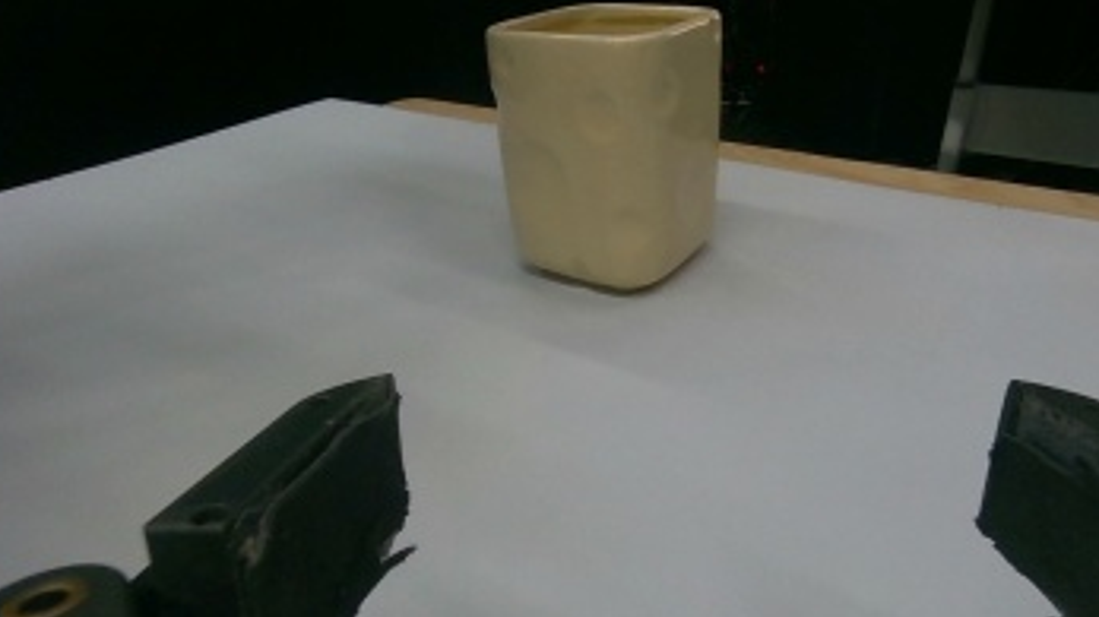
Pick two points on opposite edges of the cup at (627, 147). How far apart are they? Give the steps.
Actual span ≈ 9.7 cm
Opposite edges: (501, 147), (717, 147)
Apparent span = 717 - 501 = 216 px
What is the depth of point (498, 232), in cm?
38.8
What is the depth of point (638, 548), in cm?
20.0
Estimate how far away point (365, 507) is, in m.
0.08
